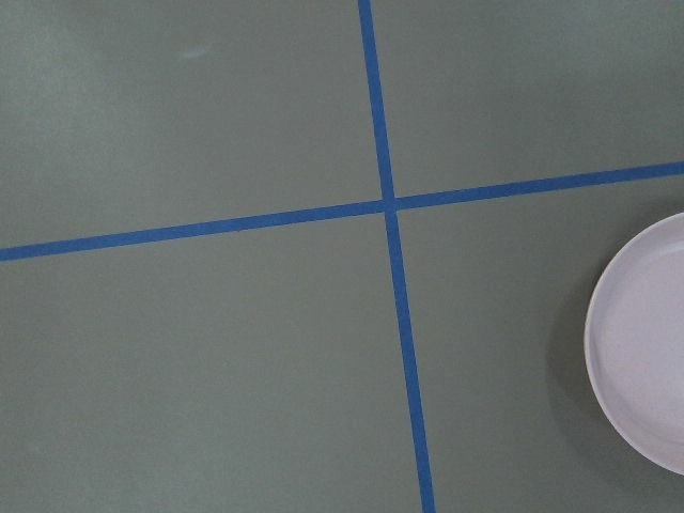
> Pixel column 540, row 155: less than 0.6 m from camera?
yes
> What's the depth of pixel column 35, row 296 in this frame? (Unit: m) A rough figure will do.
Approximately 0.40 m.
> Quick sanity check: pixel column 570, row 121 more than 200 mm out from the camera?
yes
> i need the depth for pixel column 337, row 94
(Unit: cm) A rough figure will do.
40 cm or so.
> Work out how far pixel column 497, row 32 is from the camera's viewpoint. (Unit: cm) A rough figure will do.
Its depth is about 40 cm.
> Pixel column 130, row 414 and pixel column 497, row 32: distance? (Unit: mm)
That's roughly 423 mm.
